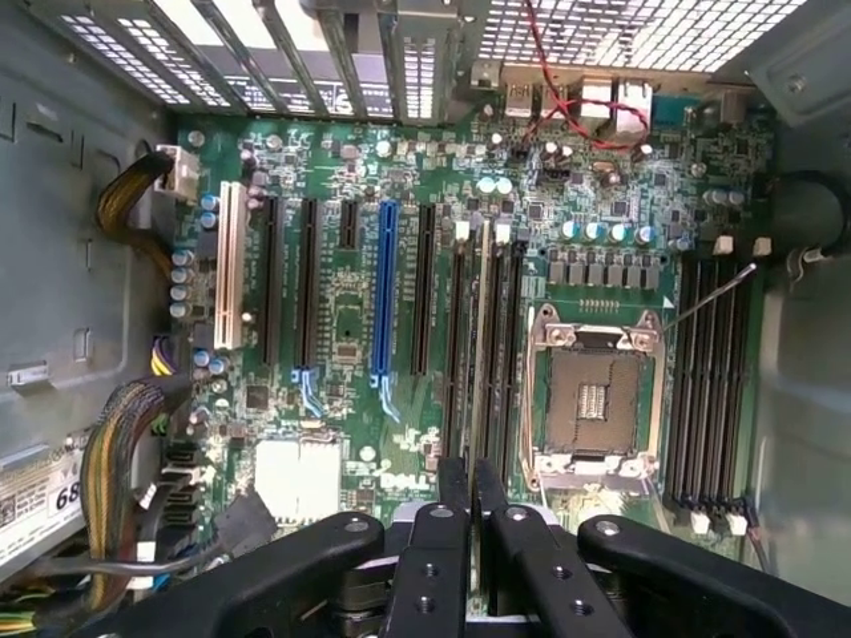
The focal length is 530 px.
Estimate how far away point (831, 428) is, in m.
0.24
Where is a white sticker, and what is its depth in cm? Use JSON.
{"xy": [53, 495], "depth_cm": 21.0}
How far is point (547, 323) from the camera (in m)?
0.28
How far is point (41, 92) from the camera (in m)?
0.19
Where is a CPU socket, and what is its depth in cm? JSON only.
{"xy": [593, 398], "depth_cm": 28.4}
